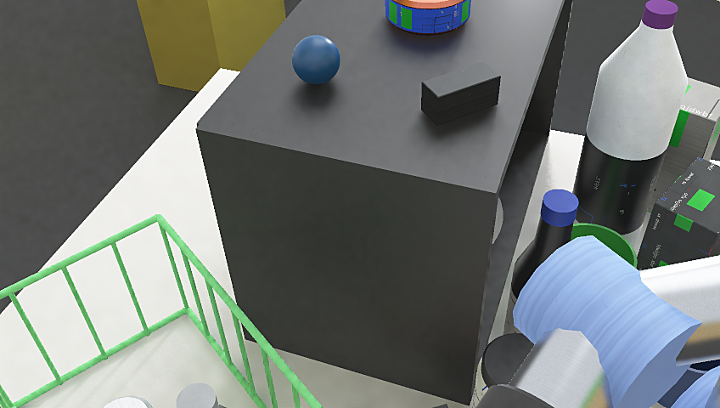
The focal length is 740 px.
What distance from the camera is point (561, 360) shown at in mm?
405

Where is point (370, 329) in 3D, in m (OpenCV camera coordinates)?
(0.010, 0.123, 0.727)

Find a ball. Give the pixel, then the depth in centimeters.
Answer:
(316,59), 63.4 centimeters

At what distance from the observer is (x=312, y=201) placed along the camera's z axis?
0.631m

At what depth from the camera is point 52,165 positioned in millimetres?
2544

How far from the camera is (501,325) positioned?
0.828 metres

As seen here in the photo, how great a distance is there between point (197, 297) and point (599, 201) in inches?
18.09

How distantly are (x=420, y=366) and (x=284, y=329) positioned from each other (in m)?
0.150

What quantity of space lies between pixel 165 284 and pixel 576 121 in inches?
80.31

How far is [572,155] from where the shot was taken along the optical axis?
103.6 centimetres

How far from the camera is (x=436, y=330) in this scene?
27.15 inches

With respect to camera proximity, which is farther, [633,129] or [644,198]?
[644,198]

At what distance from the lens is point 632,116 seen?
0.753 m

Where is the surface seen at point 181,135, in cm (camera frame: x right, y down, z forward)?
(-26.6, -10.2, 110.0)

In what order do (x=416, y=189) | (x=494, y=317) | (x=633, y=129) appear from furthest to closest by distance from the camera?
(x=494, y=317)
(x=633, y=129)
(x=416, y=189)

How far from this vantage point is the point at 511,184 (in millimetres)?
973

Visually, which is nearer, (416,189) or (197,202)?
(416,189)

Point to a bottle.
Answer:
[631,125]

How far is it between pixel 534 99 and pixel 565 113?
172.4cm
